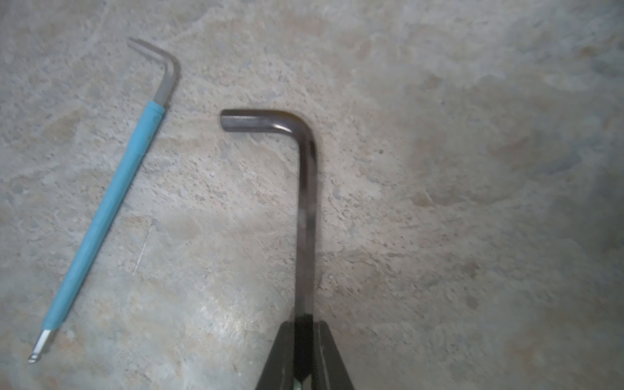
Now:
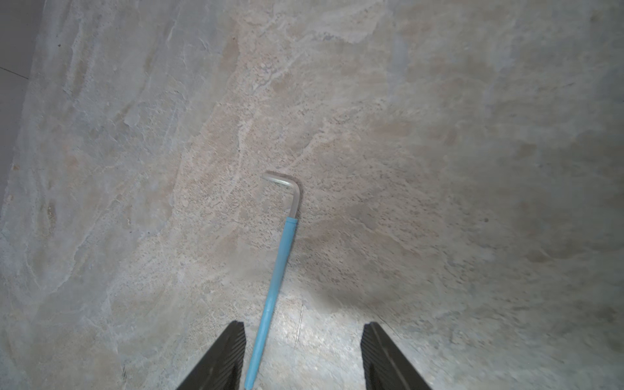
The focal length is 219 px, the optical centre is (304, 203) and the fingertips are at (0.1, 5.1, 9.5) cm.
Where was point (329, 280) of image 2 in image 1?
[191, 197]
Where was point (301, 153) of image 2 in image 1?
[189, 28]
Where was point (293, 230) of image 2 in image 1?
[155, 122]
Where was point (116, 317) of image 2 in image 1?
out of view
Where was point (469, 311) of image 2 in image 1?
[344, 253]
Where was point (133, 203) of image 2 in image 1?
out of view
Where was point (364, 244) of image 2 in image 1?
[244, 158]
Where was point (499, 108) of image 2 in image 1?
[417, 29]
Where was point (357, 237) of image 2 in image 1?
[237, 147]
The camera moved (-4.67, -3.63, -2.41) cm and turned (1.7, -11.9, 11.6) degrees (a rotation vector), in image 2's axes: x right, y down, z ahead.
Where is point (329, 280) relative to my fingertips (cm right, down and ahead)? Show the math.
Match in image 1: (191, 197)
Lens distortion: small
Corrected for the turn = (191, 197) rotated by (-1.7, 11.9, -11.6) degrees = (245, 220)
Parallax in x = 245 - 329 = -84 px
Pixels from centre = 245 - 304 = -59 px
Depth = (focal length * move right - pixels from centre * move ahead) / parallax = (219 * (-4.67) - (-59) * (-2.41)) / (-84) = (-1022.73 - 142.19) / (-84) = -1164.92 / (-84) = 13.9 cm
Right of the camera ≈ 1.6 cm
Down from the camera ≈ 4.5 cm
From the fingertips = (right, down, depth) - fingertips = (1.6, 4.5, 13.9) - (0.1, 5.1, 9.5) = (1.5, -0.6, 4.4) cm
Between the fingers? no
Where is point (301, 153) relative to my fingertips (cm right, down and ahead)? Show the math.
Match in image 1: (189, 28)
Lens distortion: small
Corrected for the turn = (189, 28) rotated by (-1.7, 11.9, -11.6) degrees = (216, 73)
Parallax in x = 216 - 301 = -85 px
Pixels from centre = 216 - 304 = -88 px
Depth = (focal length * move right - pixels from centre * move ahead) / parallax = (219 * (-4.67) - (-88) * (-2.41)) / (-85) = (-1022.73 - 212.08) / (-85) = -1234.81 / (-85) = 14.5 cm
Right of the camera ≈ -0.2 cm
Down from the camera ≈ -3.1 cm
From the fingertips = (right, down, depth) - fingertips = (-0.2, -3.1, 14.5) - (0.1, 5.1, 9.5) = (-0.3, -8.2, 5.0) cm
Between the fingers? no
